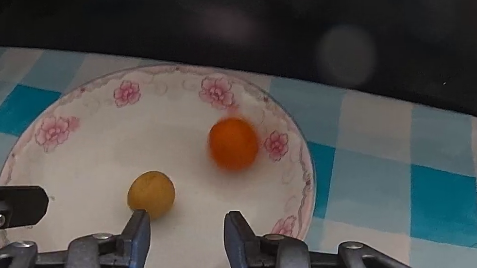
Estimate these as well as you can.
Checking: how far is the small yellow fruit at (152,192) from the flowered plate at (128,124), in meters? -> 0.073 meters
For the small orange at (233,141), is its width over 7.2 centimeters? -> no
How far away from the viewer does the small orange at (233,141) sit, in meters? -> 0.211 meters
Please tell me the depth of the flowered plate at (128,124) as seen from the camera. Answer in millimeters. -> 255 millimeters
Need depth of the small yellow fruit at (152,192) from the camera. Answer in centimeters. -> 19.8 centimeters
